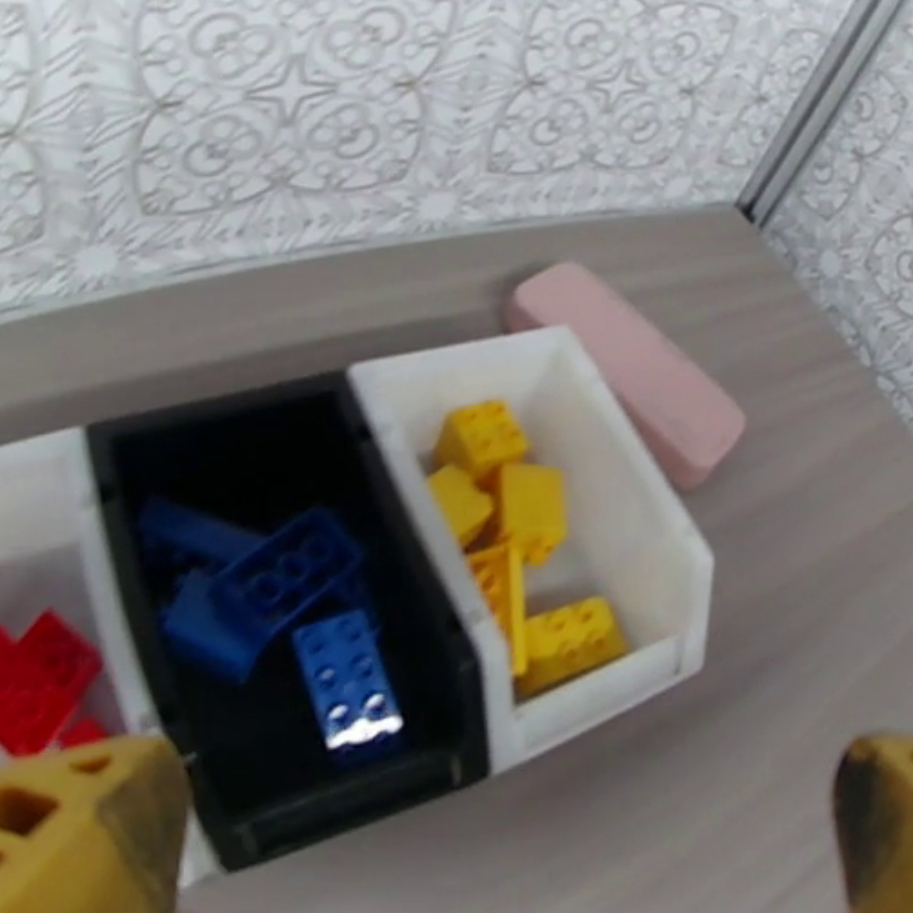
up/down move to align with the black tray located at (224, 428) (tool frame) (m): 0.06 down
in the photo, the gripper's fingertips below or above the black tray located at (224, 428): below
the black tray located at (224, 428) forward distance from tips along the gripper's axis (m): 0.21
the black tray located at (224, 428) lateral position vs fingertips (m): 0.12 to the left
